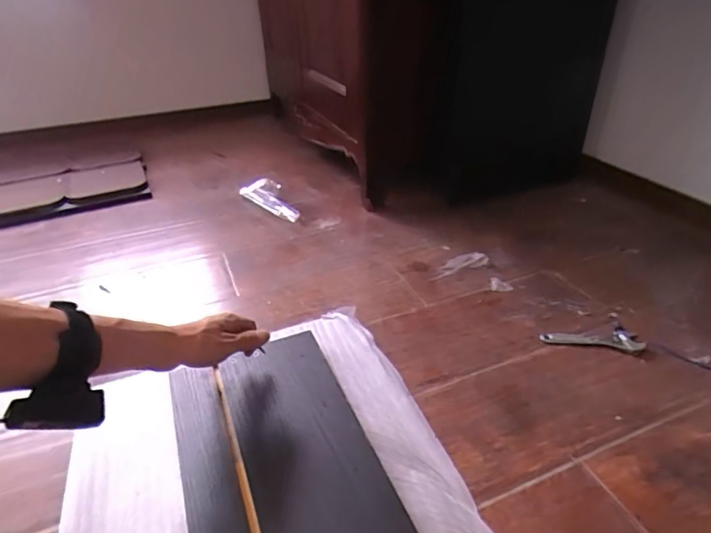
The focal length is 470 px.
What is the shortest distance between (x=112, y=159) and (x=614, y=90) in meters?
1.244

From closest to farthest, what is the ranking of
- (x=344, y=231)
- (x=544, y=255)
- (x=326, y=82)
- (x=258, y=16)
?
(x=544, y=255), (x=344, y=231), (x=326, y=82), (x=258, y=16)

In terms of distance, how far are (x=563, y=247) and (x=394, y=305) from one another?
1.285ft

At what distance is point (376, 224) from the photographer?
1030 millimetres

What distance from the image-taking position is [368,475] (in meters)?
0.508

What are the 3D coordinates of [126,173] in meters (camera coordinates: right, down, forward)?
(-0.594, -0.241, 1.209)

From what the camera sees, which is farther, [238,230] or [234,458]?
[238,230]

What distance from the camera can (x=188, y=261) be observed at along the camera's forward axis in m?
0.923

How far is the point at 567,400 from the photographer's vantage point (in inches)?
24.26

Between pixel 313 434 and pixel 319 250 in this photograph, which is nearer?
pixel 313 434

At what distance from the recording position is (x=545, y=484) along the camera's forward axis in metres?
0.525

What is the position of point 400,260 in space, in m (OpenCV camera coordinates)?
(0.088, -0.012, 0.910)

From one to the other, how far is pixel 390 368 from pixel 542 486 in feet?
0.787

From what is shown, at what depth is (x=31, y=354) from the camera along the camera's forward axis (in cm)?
38.0

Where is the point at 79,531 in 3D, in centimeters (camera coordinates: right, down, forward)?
(-29.0, 27.7, 48.9)

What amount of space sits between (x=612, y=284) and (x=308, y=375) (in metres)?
0.559

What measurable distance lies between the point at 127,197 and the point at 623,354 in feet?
3.567

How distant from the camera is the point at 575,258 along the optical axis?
898 millimetres

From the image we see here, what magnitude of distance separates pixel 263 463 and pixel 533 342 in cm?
42.8

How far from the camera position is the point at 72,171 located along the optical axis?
3.964ft

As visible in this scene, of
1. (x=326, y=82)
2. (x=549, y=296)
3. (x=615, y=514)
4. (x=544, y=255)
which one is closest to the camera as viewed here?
(x=615, y=514)

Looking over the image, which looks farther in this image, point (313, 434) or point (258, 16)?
point (258, 16)

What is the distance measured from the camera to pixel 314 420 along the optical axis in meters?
0.568
